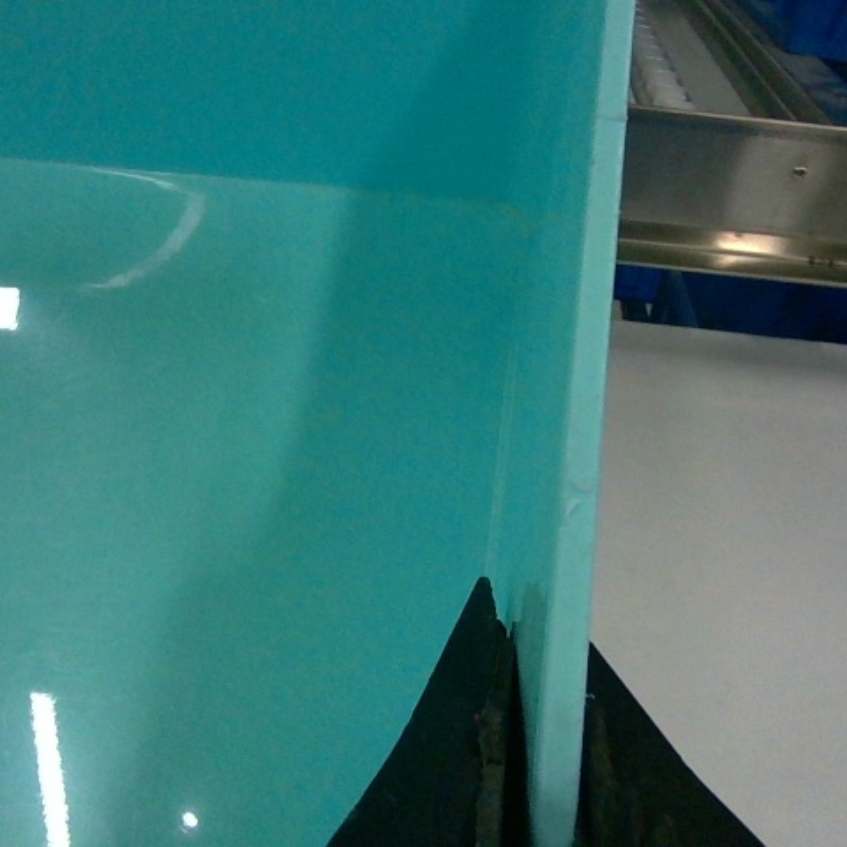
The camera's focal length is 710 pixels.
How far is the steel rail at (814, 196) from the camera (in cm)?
47.5
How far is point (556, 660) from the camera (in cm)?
7.0
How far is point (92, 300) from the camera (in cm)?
19.3
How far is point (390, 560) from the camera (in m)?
0.172
